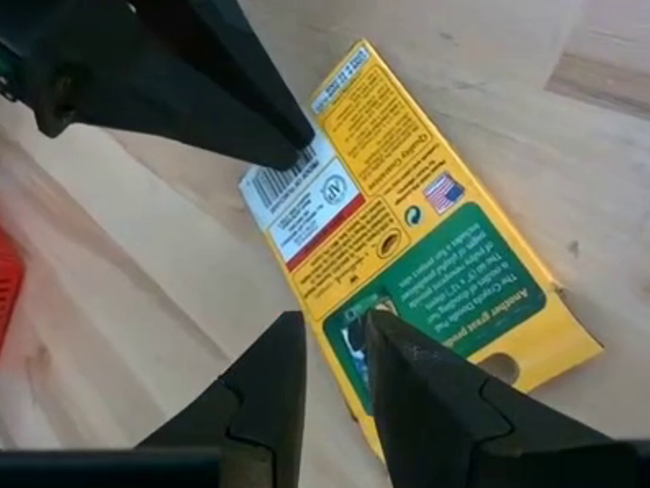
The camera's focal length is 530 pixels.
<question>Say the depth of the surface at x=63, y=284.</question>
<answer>12.0 in</answer>
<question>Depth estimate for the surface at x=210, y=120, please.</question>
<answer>6.0 in</answer>
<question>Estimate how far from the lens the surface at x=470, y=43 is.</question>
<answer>6.2 in</answer>
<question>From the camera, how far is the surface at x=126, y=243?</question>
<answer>10.4 in</answer>
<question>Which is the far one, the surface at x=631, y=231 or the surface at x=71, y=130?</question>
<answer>the surface at x=71, y=130</answer>
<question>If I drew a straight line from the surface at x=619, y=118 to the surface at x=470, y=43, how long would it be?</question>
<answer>1.9 in</answer>
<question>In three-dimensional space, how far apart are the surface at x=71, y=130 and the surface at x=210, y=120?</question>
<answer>8.0 in</answer>
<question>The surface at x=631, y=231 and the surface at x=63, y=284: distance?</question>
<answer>11.4 in</answer>
